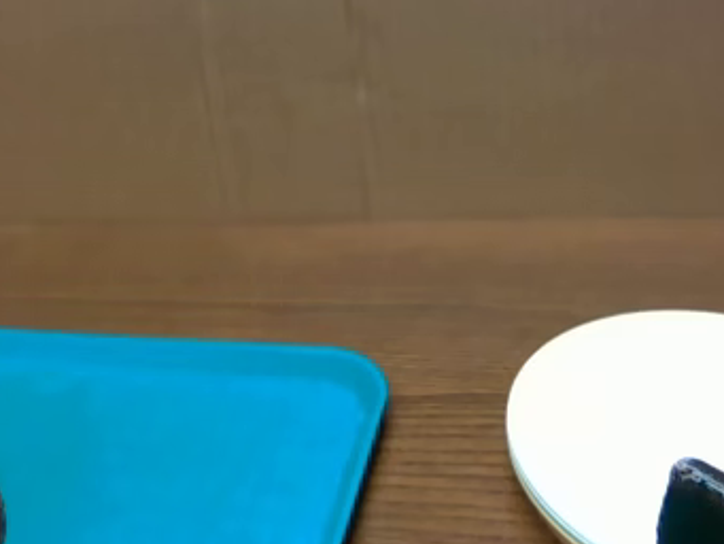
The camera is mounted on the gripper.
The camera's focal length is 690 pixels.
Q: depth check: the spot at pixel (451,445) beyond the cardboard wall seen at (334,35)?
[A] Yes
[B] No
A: [B]
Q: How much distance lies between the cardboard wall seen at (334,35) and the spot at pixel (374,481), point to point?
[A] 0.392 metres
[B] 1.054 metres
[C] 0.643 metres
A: [A]
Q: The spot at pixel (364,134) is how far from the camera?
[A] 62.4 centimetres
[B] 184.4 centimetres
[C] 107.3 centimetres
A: [A]
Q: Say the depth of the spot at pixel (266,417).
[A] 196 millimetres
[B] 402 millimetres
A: [B]
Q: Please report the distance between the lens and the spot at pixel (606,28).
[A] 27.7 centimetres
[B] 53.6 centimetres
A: [B]
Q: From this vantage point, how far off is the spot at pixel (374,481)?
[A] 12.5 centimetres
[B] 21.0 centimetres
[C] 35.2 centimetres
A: [C]
